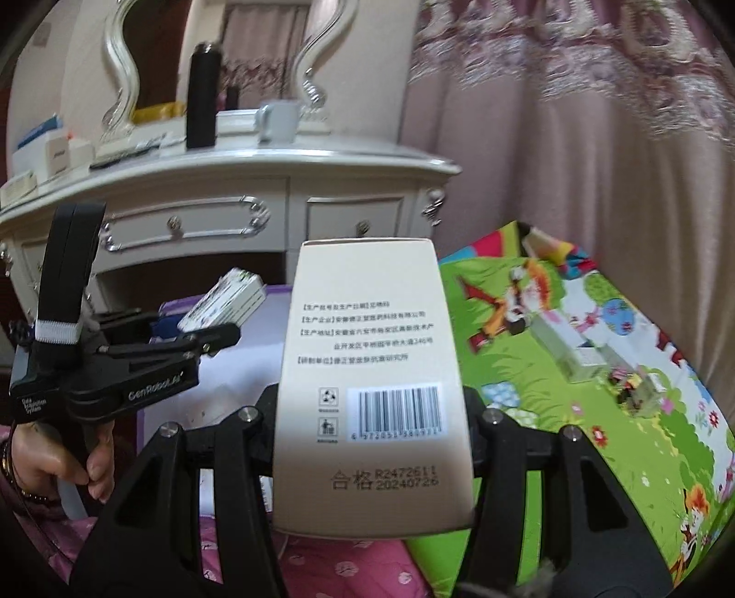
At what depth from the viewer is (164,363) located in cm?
10.9

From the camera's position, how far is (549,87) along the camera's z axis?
1.357 feet

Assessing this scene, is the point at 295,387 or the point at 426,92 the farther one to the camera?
the point at 426,92

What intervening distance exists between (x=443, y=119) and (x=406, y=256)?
77.0 cm

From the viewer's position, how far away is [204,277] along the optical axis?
66.5 centimetres

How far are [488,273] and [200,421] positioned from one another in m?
0.475

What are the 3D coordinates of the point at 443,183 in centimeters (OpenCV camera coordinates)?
(16.0, -22.8, 58.4)

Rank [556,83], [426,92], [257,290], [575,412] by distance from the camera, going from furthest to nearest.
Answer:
[426,92] → [556,83] → [575,412] → [257,290]

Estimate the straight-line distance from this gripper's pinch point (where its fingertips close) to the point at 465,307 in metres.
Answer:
0.276

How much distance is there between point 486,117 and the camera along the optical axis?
60.6 centimetres

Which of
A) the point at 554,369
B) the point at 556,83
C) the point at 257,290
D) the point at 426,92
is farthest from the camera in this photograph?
the point at 426,92

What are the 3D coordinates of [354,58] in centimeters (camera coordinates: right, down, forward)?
(-5.5, -75.5, 70.8)

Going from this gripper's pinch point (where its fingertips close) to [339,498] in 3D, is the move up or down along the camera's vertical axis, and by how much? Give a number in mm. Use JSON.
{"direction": "down", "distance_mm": 17}

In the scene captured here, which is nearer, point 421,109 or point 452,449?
point 452,449

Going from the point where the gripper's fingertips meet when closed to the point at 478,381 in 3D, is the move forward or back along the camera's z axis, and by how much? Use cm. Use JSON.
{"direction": "forward", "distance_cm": 19.3}

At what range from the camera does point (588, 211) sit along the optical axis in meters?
0.517

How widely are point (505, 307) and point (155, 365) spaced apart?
17.39 inches

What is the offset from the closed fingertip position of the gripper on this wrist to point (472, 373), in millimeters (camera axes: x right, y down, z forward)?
(127, 73, 201)

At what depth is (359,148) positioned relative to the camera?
1.688ft

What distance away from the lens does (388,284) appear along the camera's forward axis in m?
0.100

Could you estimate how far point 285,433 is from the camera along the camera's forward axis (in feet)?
0.225

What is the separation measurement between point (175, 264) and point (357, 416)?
2.449 feet

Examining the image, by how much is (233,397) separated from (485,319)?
388mm

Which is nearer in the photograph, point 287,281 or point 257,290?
point 257,290

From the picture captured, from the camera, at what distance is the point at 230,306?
7.64 inches

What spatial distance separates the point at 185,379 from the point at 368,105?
0.981 meters

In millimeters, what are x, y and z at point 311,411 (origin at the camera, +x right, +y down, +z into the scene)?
(-17, 35, 73)
